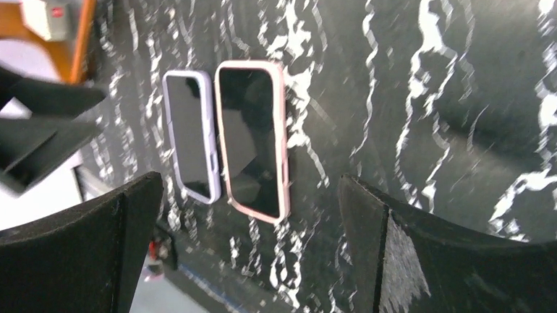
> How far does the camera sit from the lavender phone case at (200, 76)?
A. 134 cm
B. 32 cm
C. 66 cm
B.
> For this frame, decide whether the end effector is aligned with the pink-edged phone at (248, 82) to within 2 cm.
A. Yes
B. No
B.
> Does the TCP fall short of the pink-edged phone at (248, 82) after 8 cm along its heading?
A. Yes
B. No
A.
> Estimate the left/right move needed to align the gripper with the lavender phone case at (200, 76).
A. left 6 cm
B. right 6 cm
A.
